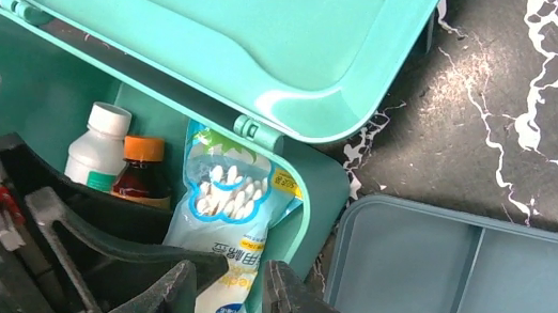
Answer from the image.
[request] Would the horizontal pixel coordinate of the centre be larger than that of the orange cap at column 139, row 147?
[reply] yes
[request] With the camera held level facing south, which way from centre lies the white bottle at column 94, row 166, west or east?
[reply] east
